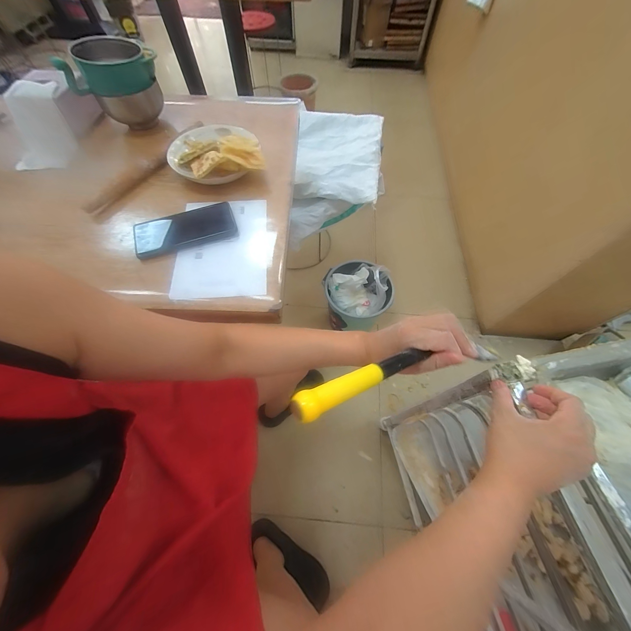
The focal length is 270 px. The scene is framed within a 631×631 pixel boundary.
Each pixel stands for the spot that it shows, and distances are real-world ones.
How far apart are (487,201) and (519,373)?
1.239 m

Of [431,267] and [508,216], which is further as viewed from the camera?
[431,267]

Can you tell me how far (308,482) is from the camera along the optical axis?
3.077ft

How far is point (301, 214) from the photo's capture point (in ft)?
2.769

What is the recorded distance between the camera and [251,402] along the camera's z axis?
57.1 centimetres

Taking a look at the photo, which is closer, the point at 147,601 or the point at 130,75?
the point at 147,601

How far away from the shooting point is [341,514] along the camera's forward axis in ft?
2.831

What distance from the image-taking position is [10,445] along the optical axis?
16.8 cm

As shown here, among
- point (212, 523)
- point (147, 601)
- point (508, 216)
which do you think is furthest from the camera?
point (508, 216)

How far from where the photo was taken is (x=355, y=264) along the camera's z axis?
1.012 m

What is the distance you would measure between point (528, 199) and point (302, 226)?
0.961 metres

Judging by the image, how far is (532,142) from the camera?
106.4cm

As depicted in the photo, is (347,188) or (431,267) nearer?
(347,188)

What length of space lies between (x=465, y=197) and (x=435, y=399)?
1267mm

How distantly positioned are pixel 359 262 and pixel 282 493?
87.5 centimetres

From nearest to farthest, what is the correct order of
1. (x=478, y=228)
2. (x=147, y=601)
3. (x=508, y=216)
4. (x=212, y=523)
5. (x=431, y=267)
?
(x=147, y=601), (x=212, y=523), (x=508, y=216), (x=478, y=228), (x=431, y=267)

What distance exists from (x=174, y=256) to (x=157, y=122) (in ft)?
1.309

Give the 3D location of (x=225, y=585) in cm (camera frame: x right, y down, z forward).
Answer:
(-14.6, 43.7, 43.0)

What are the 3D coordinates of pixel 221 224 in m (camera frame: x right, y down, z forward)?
(-0.161, -0.155, 0.453)

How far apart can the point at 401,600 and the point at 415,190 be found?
5.731ft

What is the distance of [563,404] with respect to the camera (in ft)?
0.914

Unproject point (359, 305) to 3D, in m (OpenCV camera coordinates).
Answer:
(0.167, -0.038, 1.007)

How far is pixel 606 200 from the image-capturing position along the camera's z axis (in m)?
0.856
